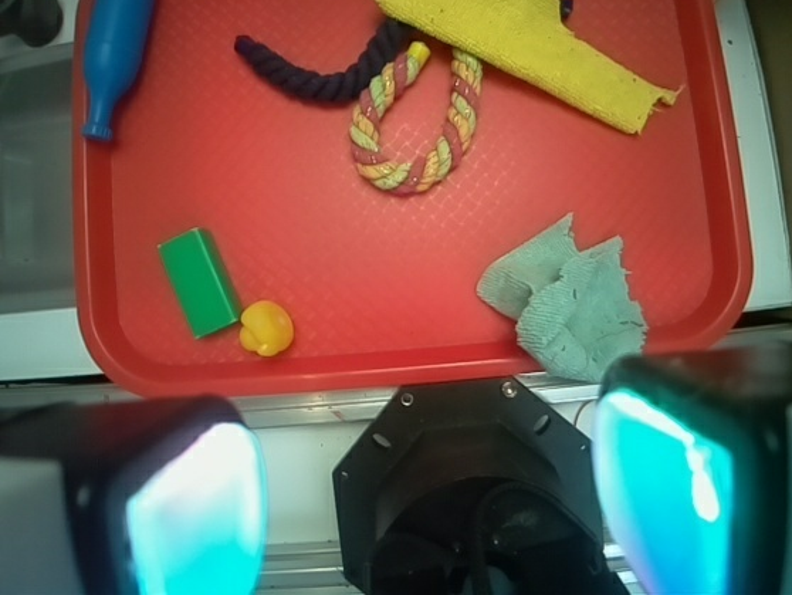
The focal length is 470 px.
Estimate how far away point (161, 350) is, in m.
0.29
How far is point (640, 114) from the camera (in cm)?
28.4
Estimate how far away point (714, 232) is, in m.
0.29
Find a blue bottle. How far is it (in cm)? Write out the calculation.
Pixel: (124, 2)
Endpoints: (86, 47), (143, 58)
Span in pixels = √((143 − 86)² + (58 − 47)²) = 58 px
Actual span ≈ 3.4 cm
Depth = focal length × actual span ÷ span in pixels = 470 × 3.4 ÷ 58 = 27.6 cm
